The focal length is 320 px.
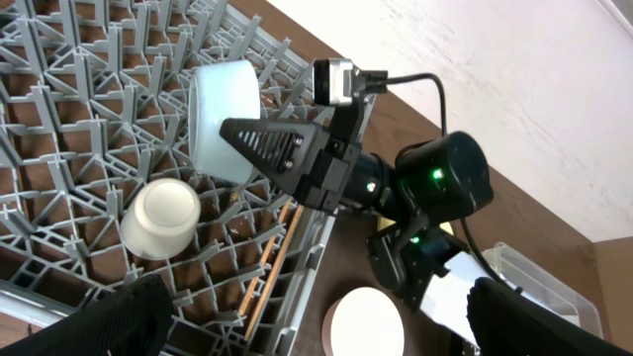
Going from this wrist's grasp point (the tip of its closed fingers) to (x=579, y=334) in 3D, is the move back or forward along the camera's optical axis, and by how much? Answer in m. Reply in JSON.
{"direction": "back", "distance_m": 0.033}

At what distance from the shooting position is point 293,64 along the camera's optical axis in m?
0.57

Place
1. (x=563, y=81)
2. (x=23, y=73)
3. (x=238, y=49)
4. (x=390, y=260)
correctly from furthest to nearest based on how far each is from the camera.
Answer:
(x=563, y=81), (x=238, y=49), (x=23, y=73), (x=390, y=260)

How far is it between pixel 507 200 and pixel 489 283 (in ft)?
2.80

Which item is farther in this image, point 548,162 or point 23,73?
point 548,162

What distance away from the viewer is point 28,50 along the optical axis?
13.55 inches

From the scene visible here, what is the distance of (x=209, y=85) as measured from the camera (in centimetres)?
26.5

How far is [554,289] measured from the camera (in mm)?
646

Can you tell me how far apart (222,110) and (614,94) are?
0.72 m

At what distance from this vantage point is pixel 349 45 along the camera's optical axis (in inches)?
26.14

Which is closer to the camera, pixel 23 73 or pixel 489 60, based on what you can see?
pixel 23 73

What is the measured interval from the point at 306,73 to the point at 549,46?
0.43m

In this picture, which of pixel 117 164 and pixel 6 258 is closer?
pixel 6 258

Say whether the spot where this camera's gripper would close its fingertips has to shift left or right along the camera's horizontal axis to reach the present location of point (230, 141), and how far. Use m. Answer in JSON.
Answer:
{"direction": "left", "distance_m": 0.071}

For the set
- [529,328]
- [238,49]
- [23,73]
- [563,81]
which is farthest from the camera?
[563,81]

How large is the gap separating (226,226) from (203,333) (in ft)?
0.43

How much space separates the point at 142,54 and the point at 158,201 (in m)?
0.26

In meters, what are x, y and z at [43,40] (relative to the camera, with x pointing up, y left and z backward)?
(0.164, 0.327, -0.377)

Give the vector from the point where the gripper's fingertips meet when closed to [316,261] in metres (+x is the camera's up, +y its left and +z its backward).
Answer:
(-0.062, 0.003, -0.277)

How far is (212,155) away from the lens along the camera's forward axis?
27.8 cm

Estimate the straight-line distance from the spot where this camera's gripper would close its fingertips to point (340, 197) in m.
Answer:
0.18

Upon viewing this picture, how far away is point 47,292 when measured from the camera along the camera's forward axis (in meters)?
0.31

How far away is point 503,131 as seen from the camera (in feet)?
2.40

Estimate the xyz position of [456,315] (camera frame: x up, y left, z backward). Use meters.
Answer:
(-0.122, -0.122, -0.284)

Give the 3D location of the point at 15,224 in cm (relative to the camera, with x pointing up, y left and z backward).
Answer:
(-3.9, 25.8, -27.0)

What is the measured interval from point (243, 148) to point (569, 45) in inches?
23.73

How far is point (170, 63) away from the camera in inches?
18.07
